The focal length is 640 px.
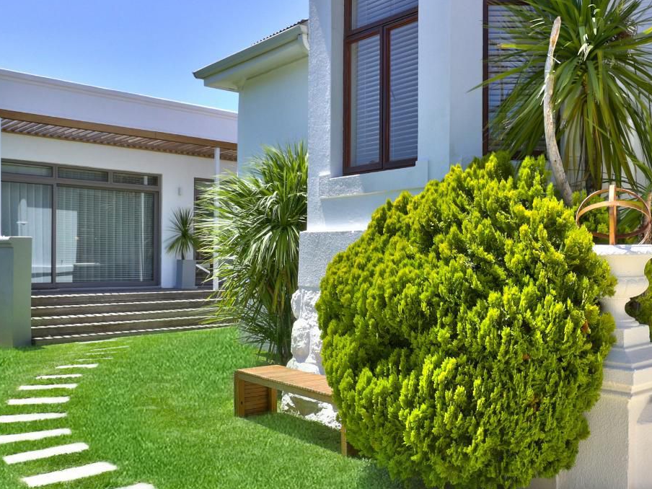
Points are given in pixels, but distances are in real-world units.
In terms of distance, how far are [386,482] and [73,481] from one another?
1898mm

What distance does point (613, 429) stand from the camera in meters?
3.13

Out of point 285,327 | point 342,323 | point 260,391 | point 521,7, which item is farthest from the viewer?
point 285,327

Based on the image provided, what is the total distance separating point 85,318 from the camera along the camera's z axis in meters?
10.7

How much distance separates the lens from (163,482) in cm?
392

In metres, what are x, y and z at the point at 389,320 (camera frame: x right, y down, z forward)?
(0.35, 0.42, 3.44)

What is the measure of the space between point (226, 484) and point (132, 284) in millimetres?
10616

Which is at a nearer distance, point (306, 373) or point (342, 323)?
point (342, 323)

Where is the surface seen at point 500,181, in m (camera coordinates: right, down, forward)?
(1.02, -0.37, 3.63)

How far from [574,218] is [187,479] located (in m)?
2.75

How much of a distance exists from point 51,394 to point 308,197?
309 centimetres

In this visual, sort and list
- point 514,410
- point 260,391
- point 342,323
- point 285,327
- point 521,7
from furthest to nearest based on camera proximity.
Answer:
point 285,327, point 260,391, point 521,7, point 342,323, point 514,410

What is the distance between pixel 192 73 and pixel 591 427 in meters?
9.34

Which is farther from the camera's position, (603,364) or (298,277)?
(298,277)

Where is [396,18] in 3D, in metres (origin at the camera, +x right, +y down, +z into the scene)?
(0.62, -1.96, 5.56)

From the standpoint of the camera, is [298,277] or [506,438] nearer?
[506,438]

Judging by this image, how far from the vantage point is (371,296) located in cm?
354

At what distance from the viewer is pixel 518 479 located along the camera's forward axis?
3018 mm

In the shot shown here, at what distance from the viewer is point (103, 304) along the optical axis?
11.2 metres

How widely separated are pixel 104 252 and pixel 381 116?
931 centimetres

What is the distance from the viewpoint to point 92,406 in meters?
5.85

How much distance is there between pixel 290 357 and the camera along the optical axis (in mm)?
7267

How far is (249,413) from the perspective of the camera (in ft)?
18.1
